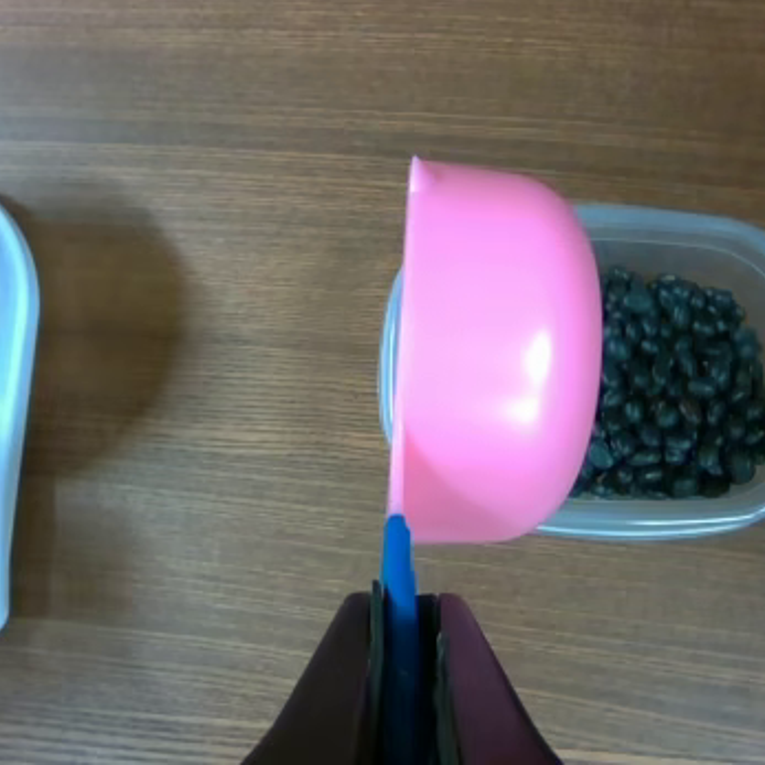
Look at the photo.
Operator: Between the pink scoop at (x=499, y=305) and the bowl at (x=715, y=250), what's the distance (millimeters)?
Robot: 202 mm
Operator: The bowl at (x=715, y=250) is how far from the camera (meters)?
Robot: 0.27 m
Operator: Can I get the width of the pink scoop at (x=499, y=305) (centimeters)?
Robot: 3 cm
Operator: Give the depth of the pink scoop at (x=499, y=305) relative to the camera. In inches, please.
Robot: 4 in
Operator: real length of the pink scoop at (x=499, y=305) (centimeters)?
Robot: 6 cm
